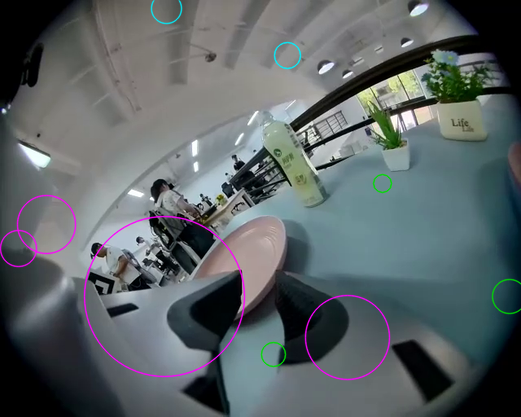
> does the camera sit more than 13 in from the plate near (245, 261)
nope
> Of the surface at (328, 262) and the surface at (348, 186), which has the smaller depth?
the surface at (328, 262)
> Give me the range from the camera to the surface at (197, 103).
71.5 in
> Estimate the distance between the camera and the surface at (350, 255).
4.7 in
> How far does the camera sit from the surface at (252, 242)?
10.9 in
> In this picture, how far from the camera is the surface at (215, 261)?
11.6 in
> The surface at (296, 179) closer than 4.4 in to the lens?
nope
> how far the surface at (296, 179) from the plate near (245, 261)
7.6 in
